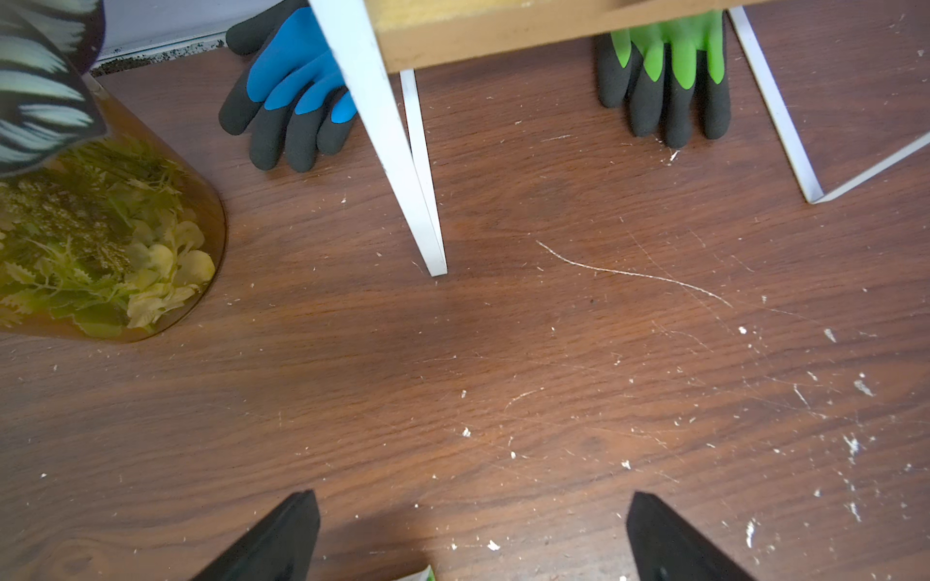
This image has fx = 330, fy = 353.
1. Which way would a fan aimed from the amber vase @ (126, 252) at the blue glove @ (297, 91) push the air, right or left as seen by the camera?
1: right
2: left
1
2. A tight bounding box around the blue glove @ (297, 91) must grow to also include the green glove @ (669, 85). Which side edge has to be pushed outward, the left or right one?
1: left
2: right
2
3. If the wrist turned the camera toward the amber vase @ (126, 252), would it be turning left or right?
1: left
2: right
1
4. Which has less clearance from the photo's bottom edge, the amber vase @ (126, 252) or the blue glove @ (297, 91)?
1: the blue glove
2: the amber vase
2
5. To drag the green glove @ (669, 85) toward the middle of the image, which side of it do you hold, right or left?
1: right
2: left
2
6. Viewed upside down, would the green glove @ (669, 85) look higher in the photo than the amber vase @ (126, 252)?
1: no
2: yes
1
